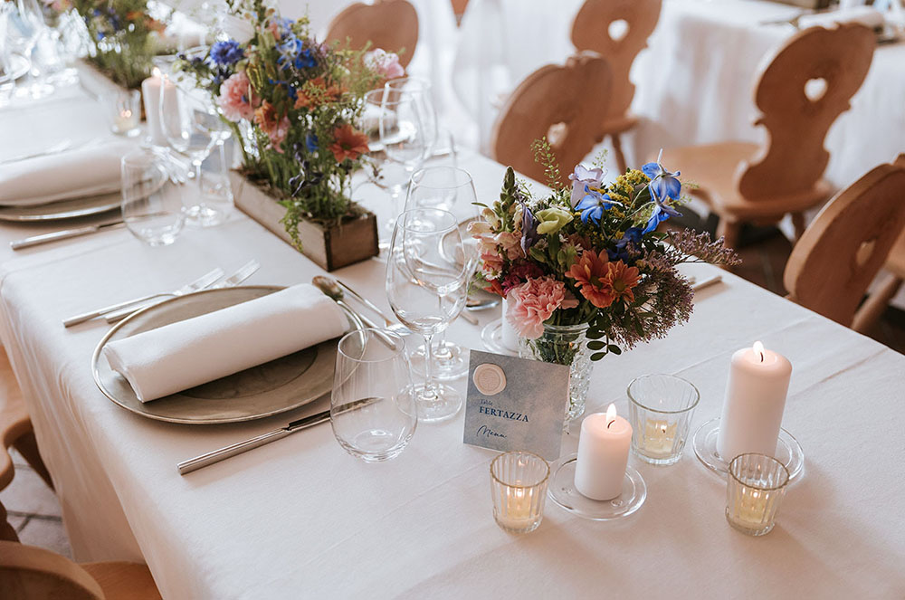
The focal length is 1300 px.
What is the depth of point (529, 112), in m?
2.108
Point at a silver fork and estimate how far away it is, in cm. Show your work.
Location: (122, 305)
Endpoints: (62, 323), (222, 274)
Size in the image = sqrt((222 - 62)**2 + (323 - 274)**2) = 167 px
True size ~ 20.2 cm
Distance from the camera = focal length * true size / size in the image = 1300 * 20.2 / 167 = 157.2 cm
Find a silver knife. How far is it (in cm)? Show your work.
Location: (267, 436)
Endpoints: (180, 469), (379, 398)
Size in the image = sqrt((379 - 180)**2 + (469 - 398)**2) = 211 px
True size ~ 20.7 cm
Distance from the camera = focal length * true size / size in the image = 1300 * 20.7 / 211 = 127.5 cm
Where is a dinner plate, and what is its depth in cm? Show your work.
Location: (229, 389)
Endpoints: (91, 358), (332, 376)
Size in the image = sqrt((332 - 91)**2 + (376 - 358)**2) = 242 px
True size ~ 25.0 cm
Distance from the camera = focal length * true size / size in the image = 1300 * 25.0 / 242 = 134.3 cm
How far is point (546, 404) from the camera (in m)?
1.238
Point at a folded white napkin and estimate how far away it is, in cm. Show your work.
Location: (224, 341)
Endpoints: (114, 370), (338, 309)
Size in the image = sqrt((338 - 114)**2 + (370 - 309)**2) = 232 px
True size ~ 24.4 cm
Distance from the camera = focal length * true size / size in the image = 1300 * 24.4 / 232 = 136.7 cm
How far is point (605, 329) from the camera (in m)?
1.232
